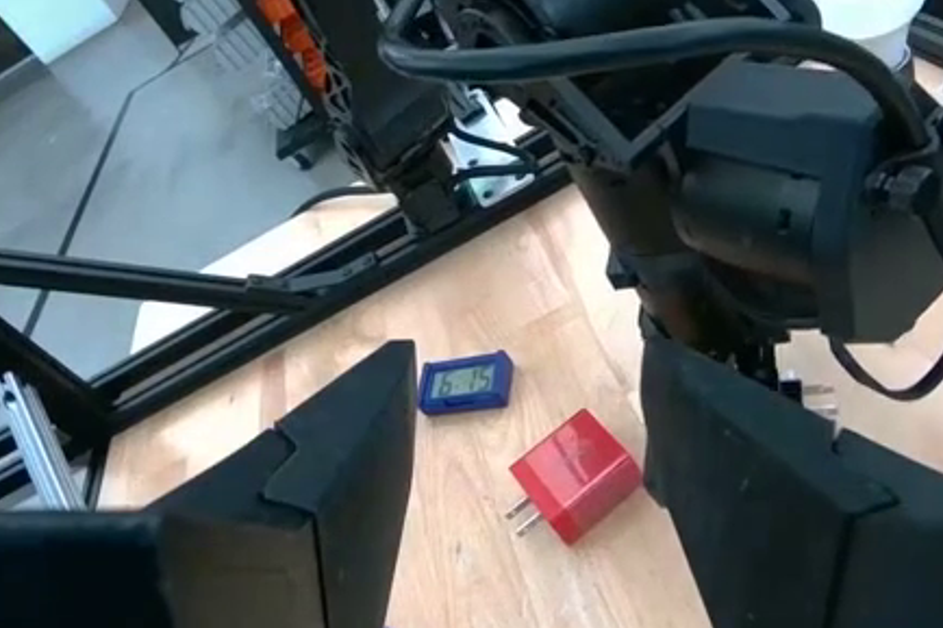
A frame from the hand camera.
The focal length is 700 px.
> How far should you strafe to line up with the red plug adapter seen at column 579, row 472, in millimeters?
right by 52 mm
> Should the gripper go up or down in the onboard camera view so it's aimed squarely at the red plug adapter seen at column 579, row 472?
down
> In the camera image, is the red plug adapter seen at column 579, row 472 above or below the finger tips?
below
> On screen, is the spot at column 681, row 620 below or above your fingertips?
below
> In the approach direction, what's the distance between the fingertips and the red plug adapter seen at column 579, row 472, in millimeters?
~208 mm
